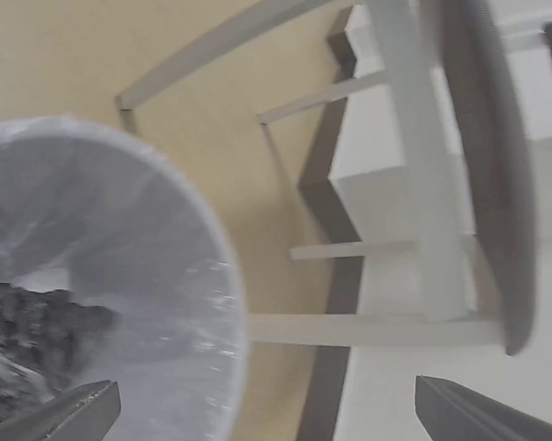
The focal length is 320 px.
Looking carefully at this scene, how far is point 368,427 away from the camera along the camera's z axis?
0.61 meters

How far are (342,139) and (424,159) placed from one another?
68.2 centimetres

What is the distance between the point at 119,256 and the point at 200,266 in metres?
0.07

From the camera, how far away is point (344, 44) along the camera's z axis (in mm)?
1251

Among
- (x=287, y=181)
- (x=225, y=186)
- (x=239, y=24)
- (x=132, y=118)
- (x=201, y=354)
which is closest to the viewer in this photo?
(x=201, y=354)

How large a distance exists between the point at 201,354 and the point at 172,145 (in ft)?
1.25

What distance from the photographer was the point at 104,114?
401 mm

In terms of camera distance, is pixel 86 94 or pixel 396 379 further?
pixel 396 379

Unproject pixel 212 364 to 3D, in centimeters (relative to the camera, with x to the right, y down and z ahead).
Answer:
(-4.3, 9.9, 20.7)

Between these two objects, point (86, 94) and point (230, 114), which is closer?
point (86, 94)

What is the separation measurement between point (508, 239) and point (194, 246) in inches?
8.91

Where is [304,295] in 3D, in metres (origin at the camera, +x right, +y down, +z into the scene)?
(0.072, 0.189, 0.805)

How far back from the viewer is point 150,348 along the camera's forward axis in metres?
0.22

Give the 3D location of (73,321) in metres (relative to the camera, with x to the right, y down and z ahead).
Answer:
(-0.169, 0.084, 0.233)

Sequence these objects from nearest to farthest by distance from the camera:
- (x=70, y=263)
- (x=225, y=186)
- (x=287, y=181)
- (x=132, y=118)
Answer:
(x=70, y=263), (x=132, y=118), (x=225, y=186), (x=287, y=181)

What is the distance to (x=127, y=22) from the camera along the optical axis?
0.44 metres

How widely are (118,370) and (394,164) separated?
2.256ft

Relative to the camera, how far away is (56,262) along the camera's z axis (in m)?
0.23

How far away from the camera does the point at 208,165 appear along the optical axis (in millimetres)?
570

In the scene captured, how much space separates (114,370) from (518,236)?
0.32 meters

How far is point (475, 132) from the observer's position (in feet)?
0.68

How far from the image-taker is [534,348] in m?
0.54
